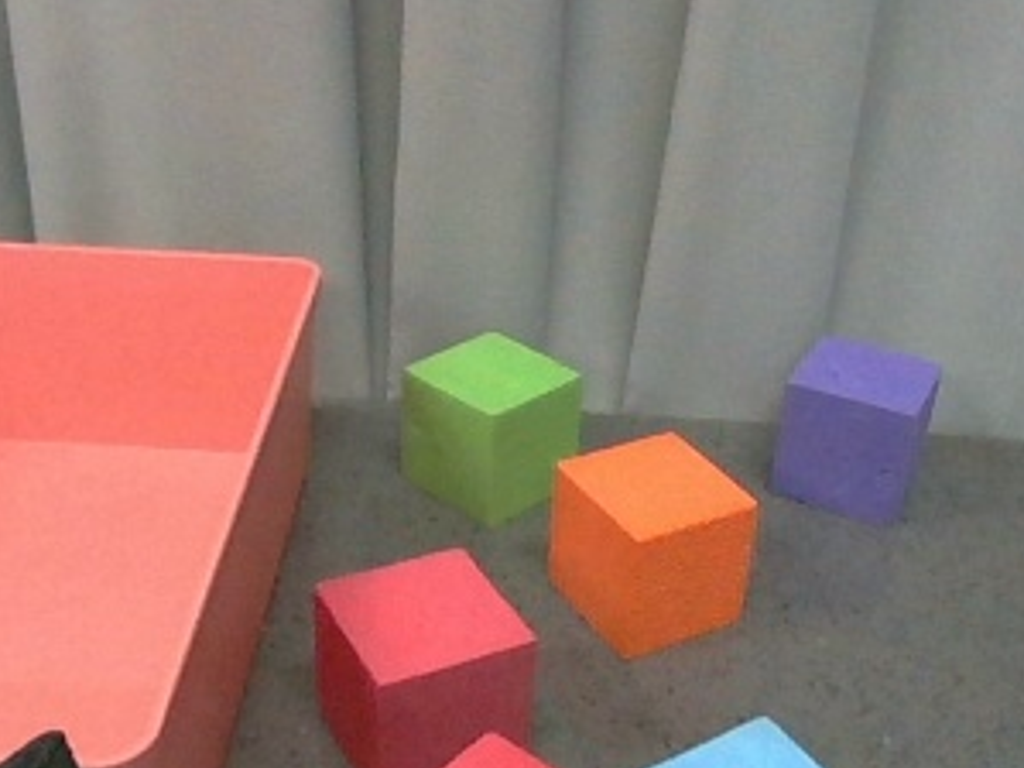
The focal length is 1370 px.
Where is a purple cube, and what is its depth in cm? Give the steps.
Location: (857, 399)
Edges: (830, 508), (872, 348)
Span in the image = √((872 − 830)² + (508 − 348)²) = 165 px
Actual span ≈ 8.0 cm
Depth = focal length × actual span / span in the image = 1370 × 8.0 / 165 = 66.4 cm
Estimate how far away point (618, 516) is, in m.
0.540
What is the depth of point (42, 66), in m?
0.657
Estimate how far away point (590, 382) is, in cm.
75.1
